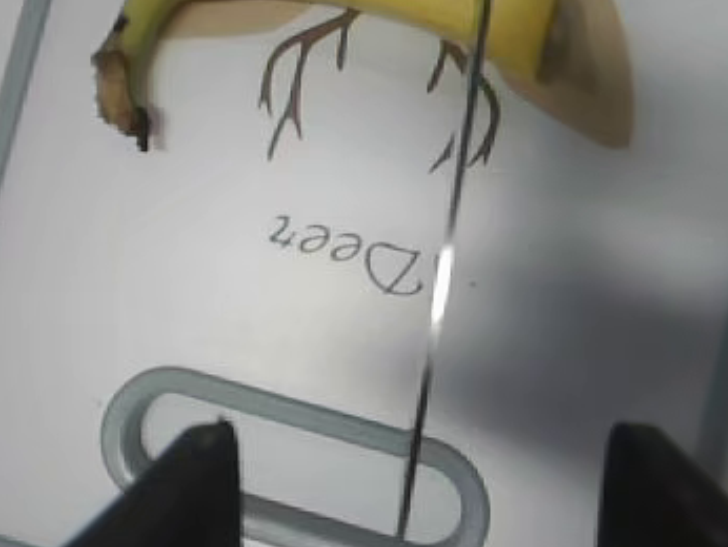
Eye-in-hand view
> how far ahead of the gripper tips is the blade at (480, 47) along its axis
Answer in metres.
0.165 metres.
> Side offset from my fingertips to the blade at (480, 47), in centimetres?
1.8 centimetres right.
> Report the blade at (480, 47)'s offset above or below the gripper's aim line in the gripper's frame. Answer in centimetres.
2.3 centimetres up.
